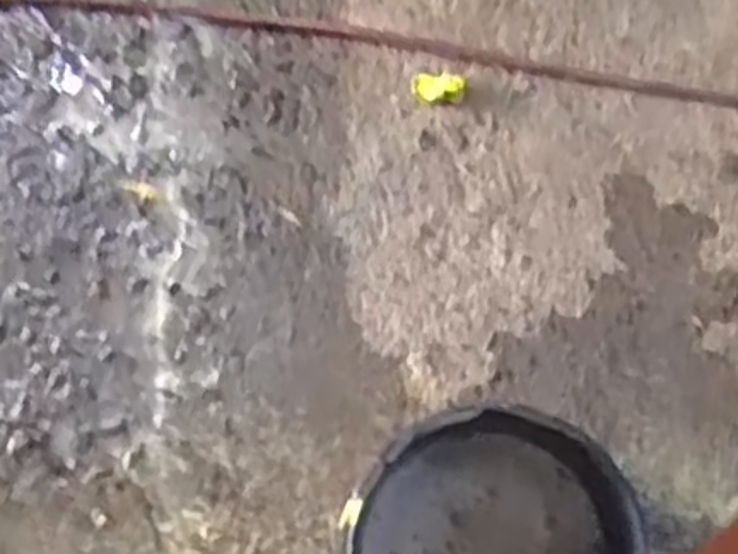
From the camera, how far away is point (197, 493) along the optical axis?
3.552 feet

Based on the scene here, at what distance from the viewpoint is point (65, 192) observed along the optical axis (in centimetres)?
116.0

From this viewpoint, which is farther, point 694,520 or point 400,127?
point 400,127

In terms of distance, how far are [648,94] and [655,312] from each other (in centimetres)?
25.2

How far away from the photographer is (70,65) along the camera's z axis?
3.902 feet

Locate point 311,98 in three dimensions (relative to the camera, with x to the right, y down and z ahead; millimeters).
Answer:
(-64, -201, 1205)

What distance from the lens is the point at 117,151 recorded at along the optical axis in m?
1.175

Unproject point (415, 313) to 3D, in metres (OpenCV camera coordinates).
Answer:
(0.050, 0.039, 1.141)

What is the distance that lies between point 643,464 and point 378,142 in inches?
17.40

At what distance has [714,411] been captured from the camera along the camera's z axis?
1.107 meters

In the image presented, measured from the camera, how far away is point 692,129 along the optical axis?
3.982ft

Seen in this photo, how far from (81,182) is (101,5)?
0.215 meters

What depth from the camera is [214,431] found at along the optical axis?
109.4 cm

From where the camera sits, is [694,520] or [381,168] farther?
[381,168]

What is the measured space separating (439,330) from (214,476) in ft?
0.899

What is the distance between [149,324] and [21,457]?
0.181 meters

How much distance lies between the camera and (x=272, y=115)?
3.969 ft

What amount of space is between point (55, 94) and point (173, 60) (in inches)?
5.34

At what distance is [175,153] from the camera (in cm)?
119.4

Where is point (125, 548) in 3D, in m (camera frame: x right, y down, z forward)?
(-0.238, 0.265, 1.068)
